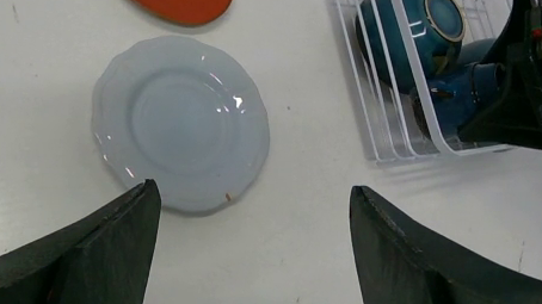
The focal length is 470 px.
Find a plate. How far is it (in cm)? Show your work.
Location: (179, 111)
Edge pixels: (98, 80), (262, 162)
Size in pixels = sqrt((262 - 98)^2 + (162 - 80)^2) = 183 px
True size ≈ 15.5 cm
Distance from the camera = focal length * true size / size in pixels = 470 * 15.5 / 183 = 39.8 cm
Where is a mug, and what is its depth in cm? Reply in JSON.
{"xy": [436, 20], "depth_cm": 46.1}
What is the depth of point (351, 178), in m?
0.469
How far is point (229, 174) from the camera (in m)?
0.404
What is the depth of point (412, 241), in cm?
9.6
